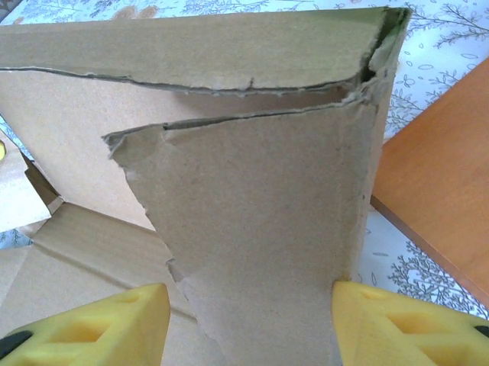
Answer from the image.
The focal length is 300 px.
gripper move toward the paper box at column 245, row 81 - left 0.1 cm / up 6.4 cm / forward 0.4 cm
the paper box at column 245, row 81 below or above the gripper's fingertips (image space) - above
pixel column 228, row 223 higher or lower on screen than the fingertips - higher
